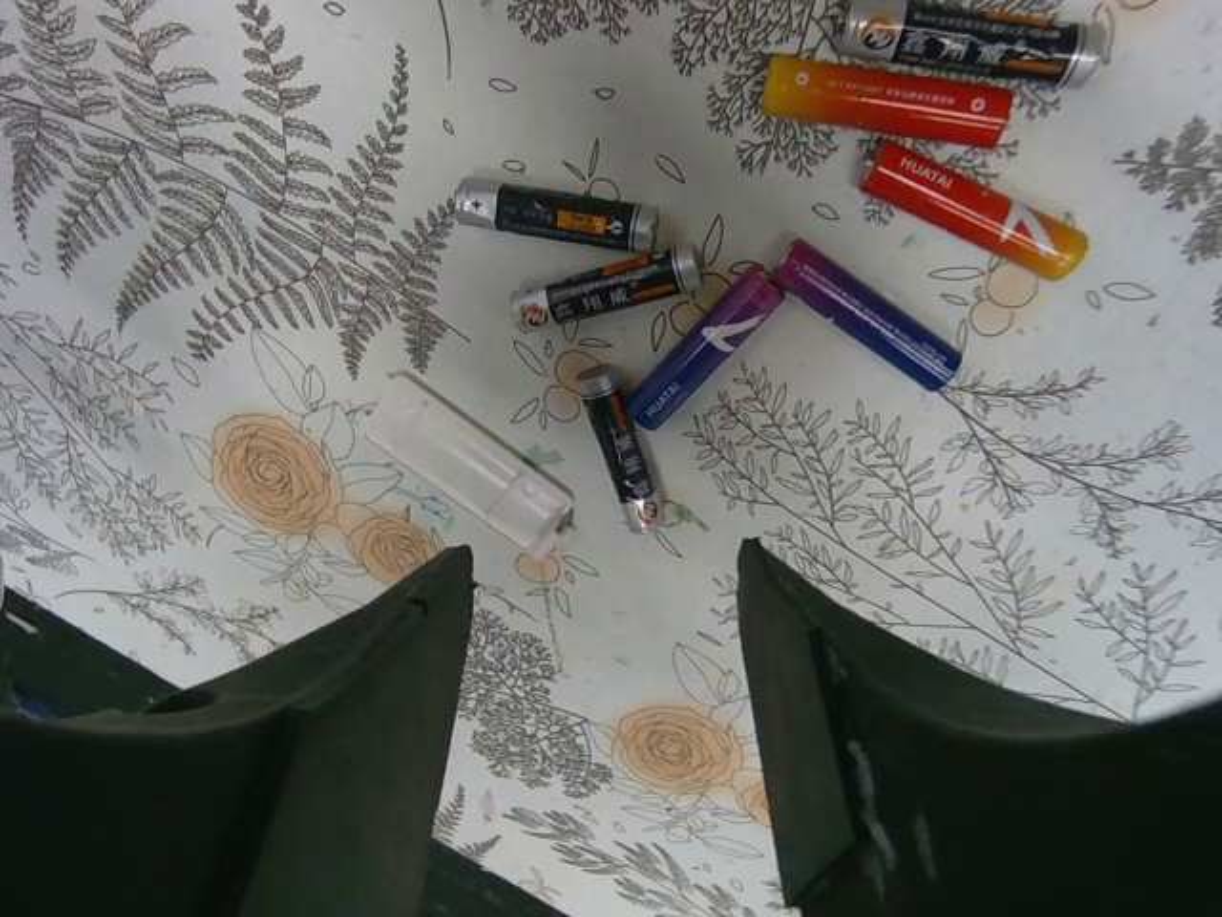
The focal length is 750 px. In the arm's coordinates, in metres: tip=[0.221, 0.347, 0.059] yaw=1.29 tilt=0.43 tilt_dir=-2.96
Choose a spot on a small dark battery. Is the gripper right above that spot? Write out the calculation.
Small dark battery: at (600, 383)
Spot straight below the gripper: (637, 477)
Error right in the picture ~ -0.009 m
Error up in the picture ~ 0.023 m
Picture right, in the arm's axes = (cos(yaw), sin(yaw)) = (cos(1.29), sin(1.29)) = (0.277, 0.961)
Picture up, in the arm's axes = (-sin(yaw), cos(yaw)) = (-0.961, 0.277)
Move = error right * picture right + error up * picture up = -0.009 * (0.277, 0.961) + 0.023 * (-0.961, 0.277) = (-0.025, -0.002) m
Target = tip + move = (0.221, 0.347) + (-0.025, -0.002) = (0.196, 0.345) m
Distance to move = sqrt((-0.025)**2 + (-0.002)**2) = 0.025 m
Lined up (within 0.02 m)? 0.025 >= 0.02, so no
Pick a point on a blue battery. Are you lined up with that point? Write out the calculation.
Blue battery: at (753, 297)
Spot straight below the gripper: (637, 477)
Error right in the picture ~ 0.024 m
Error up in the picture ~ 0.046 m
Picture right, in the arm's axes = (cos(yaw), sin(yaw)) = (cos(1.29), sin(1.29)) = (0.277, 0.961)
Picture up, in the arm's axes = (-sin(yaw), cos(yaw)) = (-0.961, 0.277)
Move = error right * picture right + error up * picture up = 0.024 * (0.277, 0.961) + 0.046 * (-0.961, 0.277) = (-0.038, 0.036) m
Target = tip + move = (0.221, 0.347) + (-0.038, 0.036) = (0.183, 0.383) m
Distance to move = sqrt((-0.038)**2 + 0.036**2) = 0.052 m
Lined up (within 0.02 m)? 0.052 >= 0.02, so no
